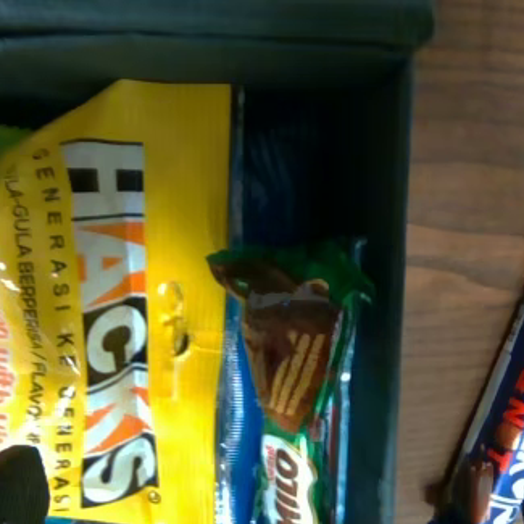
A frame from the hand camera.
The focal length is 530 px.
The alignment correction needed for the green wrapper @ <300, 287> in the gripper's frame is 1 cm right and 2 cm up.
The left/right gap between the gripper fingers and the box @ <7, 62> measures 5 cm left.
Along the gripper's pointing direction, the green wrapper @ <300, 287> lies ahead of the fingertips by 3 cm.
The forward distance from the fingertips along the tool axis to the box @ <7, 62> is 4 cm.
